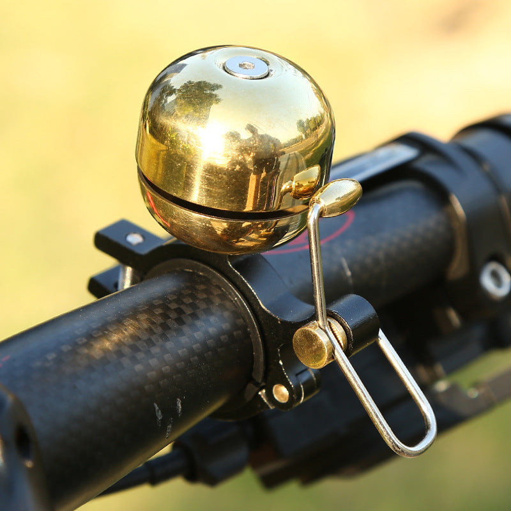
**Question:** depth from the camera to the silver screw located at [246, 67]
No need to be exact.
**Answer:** ~24 centimetres

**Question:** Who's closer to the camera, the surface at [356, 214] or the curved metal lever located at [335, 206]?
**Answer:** the curved metal lever located at [335, 206]

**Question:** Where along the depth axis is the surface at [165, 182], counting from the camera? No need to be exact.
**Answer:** ~25 centimetres

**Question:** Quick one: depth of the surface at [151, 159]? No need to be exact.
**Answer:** ~25 centimetres

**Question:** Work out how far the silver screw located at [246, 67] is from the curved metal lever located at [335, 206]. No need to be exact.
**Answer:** ~3 centimetres

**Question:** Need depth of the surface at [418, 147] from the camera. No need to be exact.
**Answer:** ~36 centimetres

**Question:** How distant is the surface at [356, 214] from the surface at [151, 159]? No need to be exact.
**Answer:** ~9 centimetres

